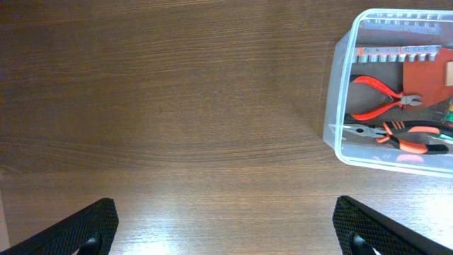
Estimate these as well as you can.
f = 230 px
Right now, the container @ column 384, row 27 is 35 centimetres from the gripper tips.
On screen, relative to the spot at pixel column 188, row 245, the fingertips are higher.
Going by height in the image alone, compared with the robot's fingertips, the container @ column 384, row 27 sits higher.
